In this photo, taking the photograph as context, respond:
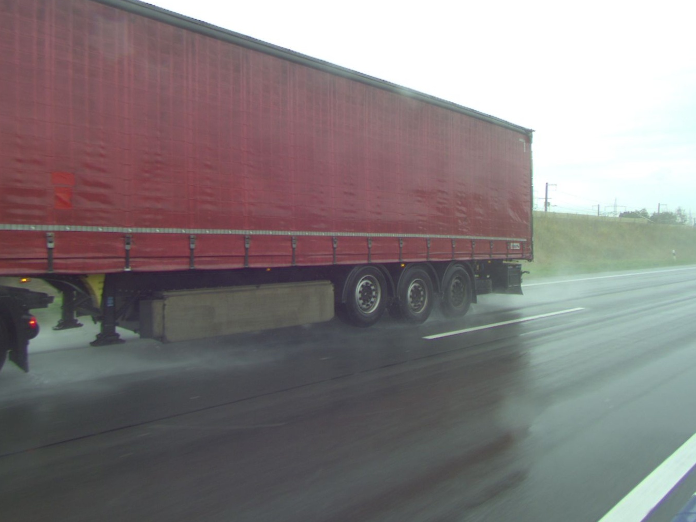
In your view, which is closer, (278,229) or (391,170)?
(278,229)

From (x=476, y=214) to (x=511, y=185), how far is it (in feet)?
5.33

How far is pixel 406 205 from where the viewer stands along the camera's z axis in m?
8.84

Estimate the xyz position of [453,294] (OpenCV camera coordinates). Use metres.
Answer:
(1.96, 0.60, 9.95)

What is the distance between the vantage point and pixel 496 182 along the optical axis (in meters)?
11.0

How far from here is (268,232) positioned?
6.67 metres

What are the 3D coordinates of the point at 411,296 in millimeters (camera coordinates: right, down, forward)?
(1064, 577, 8882)

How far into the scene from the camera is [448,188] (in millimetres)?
9693

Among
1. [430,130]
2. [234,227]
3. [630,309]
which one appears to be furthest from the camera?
[630,309]

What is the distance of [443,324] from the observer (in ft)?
29.3

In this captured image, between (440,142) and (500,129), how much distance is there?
211 cm

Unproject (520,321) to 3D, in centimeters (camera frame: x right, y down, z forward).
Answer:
(306, 104, 958)

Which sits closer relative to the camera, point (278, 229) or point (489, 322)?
point (278, 229)

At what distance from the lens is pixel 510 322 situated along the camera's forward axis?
8.96 metres

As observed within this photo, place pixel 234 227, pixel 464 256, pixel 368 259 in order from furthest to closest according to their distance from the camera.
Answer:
pixel 464 256 > pixel 368 259 > pixel 234 227

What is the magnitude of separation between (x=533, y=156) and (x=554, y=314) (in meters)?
3.72

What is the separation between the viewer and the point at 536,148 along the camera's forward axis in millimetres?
12201

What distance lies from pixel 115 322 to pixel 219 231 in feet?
8.20

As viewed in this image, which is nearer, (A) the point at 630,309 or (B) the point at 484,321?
(B) the point at 484,321

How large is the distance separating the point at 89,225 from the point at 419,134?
5.94 m

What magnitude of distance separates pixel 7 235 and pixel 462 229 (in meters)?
7.65

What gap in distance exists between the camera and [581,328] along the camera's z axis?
8875 millimetres

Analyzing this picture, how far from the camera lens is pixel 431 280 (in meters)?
9.51
